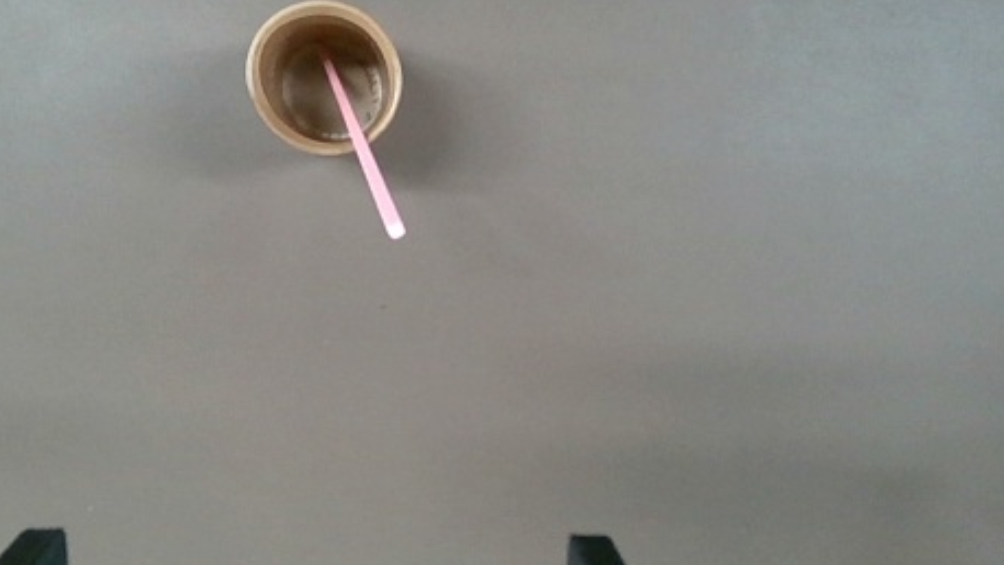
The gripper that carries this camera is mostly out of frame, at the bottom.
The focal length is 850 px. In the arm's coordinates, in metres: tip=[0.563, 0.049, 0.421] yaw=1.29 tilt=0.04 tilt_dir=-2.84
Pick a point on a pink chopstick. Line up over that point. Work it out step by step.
Pink chopstick: at (384, 200)
Where the gripper would land: (374, 281)
Gap right in the picture ≈ 0.009 m
Gap up in the picture ≈ 0.061 m
Picture right, in the arm's axes = (cos(yaw), sin(yaw)) = (cos(1.29), sin(1.29)) = (0.277, 0.961)
Picture up, in the arm's axes = (-sin(yaw), cos(yaw)) = (-0.961, 0.277)
Move = gap right × picture right + gap up × picture up = 0.009 × (0.277, 0.961) + 0.061 × (-0.961, 0.277) = (-0.056, 0.026) m
Target = tip + move = (0.563, 0.049) + (-0.056, 0.026) = (0.507, 0.075) m
Distance to move = √((-0.056)² + 0.026²) = 0.062 m
Lined up before the move (within 0.02 m)? 0.062 ≥ 0.02, so no
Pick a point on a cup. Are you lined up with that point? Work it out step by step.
Cup: at (325, 29)
Where the gripper would land: (374, 281)
Gap right in the picture ≈ -0.024 m
Gap up in the picture ≈ 0.158 m
Picture right, in the arm's axes = (cos(yaw), sin(yaw)) = (cos(1.29), sin(1.29)) = (0.277, 0.961)
Picture up, in the arm's axes = (-sin(yaw), cos(yaw)) = (-0.961, 0.277)
Move = gap right × picture right + gap up × picture up = -0.024 × (0.277, 0.961) + 0.158 × (-0.961, 0.277) = (-0.158, 0.021) m
Target = tip + move = (0.563, 0.049) + (-0.158, 0.021) = (0.405, 0.070) m
Distance to move = √((-0.158)² + 0.021²) = 0.159 m
Lined up (within 0.02 m)? 0.159 ≥ 0.02, so no
